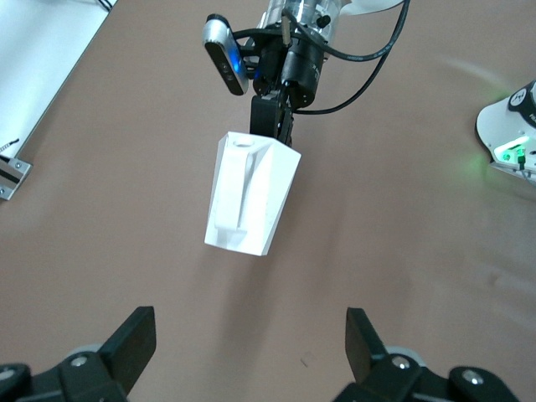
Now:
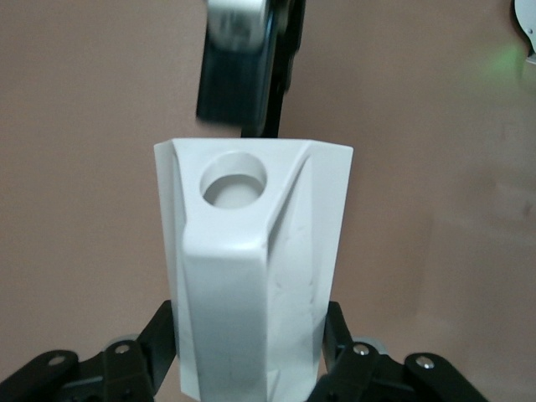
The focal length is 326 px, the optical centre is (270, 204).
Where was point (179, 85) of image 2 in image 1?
hidden
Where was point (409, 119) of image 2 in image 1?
[395, 199]
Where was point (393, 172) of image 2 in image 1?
[379, 238]
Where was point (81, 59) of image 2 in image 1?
[165, 136]
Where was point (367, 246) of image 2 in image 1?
[355, 293]
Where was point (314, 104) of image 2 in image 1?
[322, 181]
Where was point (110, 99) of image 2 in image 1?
[179, 163]
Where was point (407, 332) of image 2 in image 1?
hidden
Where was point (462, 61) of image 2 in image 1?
[438, 161]
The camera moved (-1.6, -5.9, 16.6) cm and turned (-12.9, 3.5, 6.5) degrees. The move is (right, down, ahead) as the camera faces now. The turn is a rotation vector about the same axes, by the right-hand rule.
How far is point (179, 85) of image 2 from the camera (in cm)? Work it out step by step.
Match in image 1: hidden, so can't triangulate
Depth by eye ≈ 49.3 cm
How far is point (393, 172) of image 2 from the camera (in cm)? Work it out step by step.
Match in image 1: (379, 238)
Lens distortion: small
With the camera's turn undone = (379, 238) rotated by (12.9, -3.5, -6.5) degrees = (357, 153)
Parallax in x = 357 - 393 = -36 px
Pixels from centre = 357 - 270 = 87 px
Depth = (focal length × move right - pixels from centre × move ahead) / parallax = (326 × (-1.6) - 87 × 16.6) / (-36) = (-521.6 - 1444.2) / (-36) = -1965.8 / (-36) = 54.6 cm
